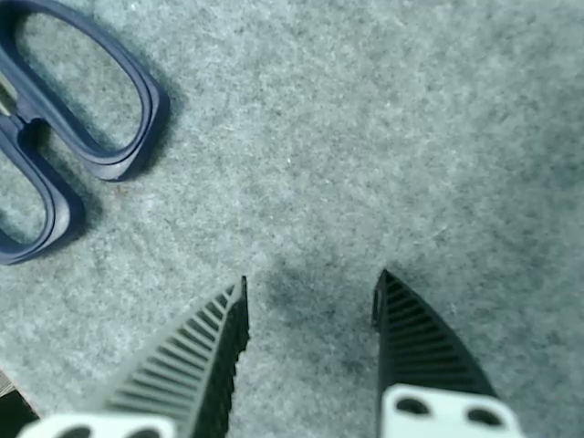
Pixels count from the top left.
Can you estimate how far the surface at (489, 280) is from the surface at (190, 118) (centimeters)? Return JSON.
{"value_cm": 9.9}
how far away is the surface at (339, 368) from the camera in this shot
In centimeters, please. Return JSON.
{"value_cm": 12.5}
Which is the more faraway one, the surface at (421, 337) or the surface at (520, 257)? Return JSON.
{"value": "surface at (520, 257)"}
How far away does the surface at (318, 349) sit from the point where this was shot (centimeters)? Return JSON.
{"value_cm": 12.5}
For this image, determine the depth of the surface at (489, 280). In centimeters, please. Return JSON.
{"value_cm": 11.7}
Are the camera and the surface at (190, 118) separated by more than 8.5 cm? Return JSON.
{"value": true}
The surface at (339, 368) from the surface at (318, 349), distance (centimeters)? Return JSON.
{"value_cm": 0.8}
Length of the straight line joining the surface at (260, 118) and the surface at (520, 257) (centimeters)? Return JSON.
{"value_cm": 8.4}
